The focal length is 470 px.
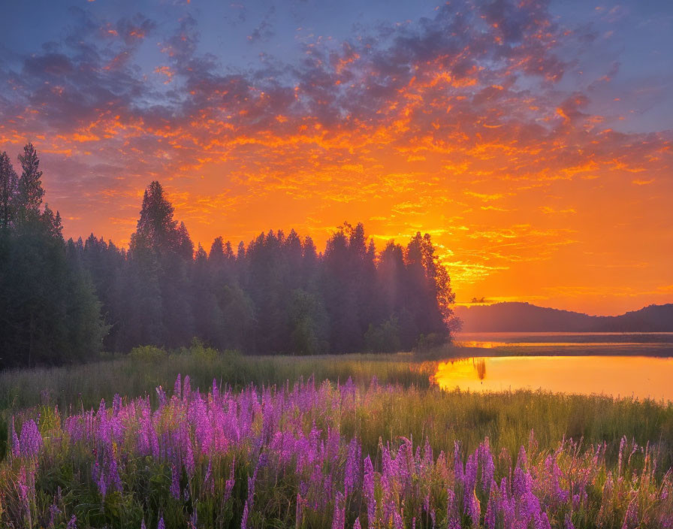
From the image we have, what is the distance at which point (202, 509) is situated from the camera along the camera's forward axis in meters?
3.71

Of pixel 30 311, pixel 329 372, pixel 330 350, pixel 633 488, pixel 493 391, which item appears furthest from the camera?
pixel 330 350

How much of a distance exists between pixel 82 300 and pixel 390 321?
34.4m

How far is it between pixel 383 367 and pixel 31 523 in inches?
754

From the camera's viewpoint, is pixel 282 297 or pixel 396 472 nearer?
pixel 396 472

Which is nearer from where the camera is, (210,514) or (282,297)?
(210,514)

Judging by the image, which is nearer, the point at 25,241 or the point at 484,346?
the point at 25,241

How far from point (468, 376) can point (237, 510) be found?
24.0 meters

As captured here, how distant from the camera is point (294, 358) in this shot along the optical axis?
27.3 meters

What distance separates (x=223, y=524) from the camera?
3.81m

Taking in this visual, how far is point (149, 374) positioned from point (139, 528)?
1315cm

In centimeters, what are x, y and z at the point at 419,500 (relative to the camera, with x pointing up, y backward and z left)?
(-182, -367, -64)

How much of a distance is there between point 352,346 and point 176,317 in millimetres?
20698

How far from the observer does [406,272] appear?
66375mm

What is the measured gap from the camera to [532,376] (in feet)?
91.5

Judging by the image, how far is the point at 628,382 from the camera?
23906 mm

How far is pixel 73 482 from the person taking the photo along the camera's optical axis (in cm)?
426

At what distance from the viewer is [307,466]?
426 cm

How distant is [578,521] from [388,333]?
5016 cm

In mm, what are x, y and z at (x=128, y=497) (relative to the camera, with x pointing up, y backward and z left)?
(-1849, -3764, 1652)

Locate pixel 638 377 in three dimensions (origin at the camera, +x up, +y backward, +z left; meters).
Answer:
(-6.30, -26.47, -16.85)

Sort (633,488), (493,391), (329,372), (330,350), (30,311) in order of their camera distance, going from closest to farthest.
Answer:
(633,488) < (493,391) < (329,372) < (30,311) < (330,350)

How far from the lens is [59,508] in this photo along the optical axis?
3.90 meters
